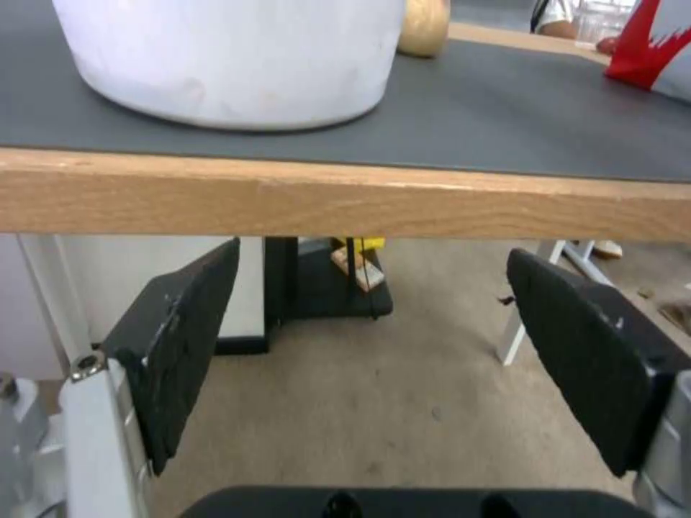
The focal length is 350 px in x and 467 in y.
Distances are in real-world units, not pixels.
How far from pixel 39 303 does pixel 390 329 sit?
1001mm

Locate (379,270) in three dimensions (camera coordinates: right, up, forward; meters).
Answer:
(0.130, -0.029, 1.330)

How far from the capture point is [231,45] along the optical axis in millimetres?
161

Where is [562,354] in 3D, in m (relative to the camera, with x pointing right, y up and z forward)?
(0.063, -0.020, 0.100)

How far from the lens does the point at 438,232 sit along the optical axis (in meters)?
0.18

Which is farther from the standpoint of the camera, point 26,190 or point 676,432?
point 26,190

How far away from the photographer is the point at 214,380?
1.03 meters

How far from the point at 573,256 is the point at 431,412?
112.6 cm

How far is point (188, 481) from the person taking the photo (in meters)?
0.84

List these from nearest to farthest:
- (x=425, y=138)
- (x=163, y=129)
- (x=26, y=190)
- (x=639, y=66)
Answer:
(x=26, y=190), (x=163, y=129), (x=425, y=138), (x=639, y=66)

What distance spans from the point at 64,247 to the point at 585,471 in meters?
1.45

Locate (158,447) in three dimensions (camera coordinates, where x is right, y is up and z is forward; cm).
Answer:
(-4.3, -3.2, 8.0)

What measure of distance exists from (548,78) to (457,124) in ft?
0.82

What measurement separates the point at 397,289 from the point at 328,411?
0.53m

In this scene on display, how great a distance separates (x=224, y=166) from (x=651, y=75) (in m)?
0.50

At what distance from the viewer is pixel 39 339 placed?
89.7 cm

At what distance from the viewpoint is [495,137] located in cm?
22.7

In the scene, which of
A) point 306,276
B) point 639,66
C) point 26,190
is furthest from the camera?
point 306,276

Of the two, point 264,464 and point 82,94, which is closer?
point 82,94

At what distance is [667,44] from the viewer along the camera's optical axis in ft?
1.26

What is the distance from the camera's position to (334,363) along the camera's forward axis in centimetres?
111.9

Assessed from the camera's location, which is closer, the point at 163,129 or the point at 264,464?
the point at 163,129

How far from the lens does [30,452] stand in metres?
0.07
